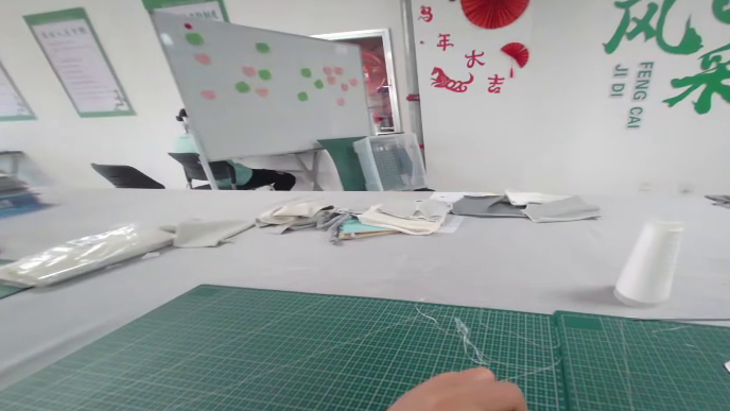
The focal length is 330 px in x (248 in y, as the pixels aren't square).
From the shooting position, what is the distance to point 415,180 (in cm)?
291.6

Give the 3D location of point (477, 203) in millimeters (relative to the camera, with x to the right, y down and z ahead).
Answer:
(347, -10, 962)

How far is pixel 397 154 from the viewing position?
2.844 metres

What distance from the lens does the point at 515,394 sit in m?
0.175

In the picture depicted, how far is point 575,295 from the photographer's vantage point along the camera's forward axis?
1.468ft

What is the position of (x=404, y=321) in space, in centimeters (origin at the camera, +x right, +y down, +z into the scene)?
(5.7, 21.8, 45.7)

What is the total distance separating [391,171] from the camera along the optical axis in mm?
2842

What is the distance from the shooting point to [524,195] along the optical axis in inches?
36.40

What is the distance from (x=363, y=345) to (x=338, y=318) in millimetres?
86

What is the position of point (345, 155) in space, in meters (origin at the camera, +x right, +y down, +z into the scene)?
(-0.118, -0.515, 2.778)

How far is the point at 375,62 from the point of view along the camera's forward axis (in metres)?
3.296

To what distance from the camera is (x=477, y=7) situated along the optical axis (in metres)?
2.201

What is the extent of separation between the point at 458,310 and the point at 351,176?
96.70 inches

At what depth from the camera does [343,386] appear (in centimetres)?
36.2
